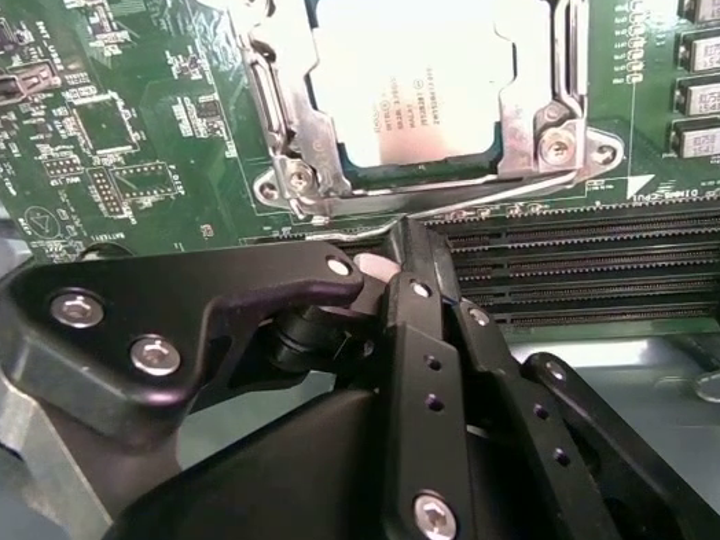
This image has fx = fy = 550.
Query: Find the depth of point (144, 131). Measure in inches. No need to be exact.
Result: 6in.
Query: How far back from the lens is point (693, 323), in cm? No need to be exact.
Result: 16cm.
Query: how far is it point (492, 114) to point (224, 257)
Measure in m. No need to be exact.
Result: 0.08m.
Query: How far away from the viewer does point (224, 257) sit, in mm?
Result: 97mm.
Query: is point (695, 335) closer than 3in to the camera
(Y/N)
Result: N.
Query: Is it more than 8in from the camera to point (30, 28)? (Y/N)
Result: N.
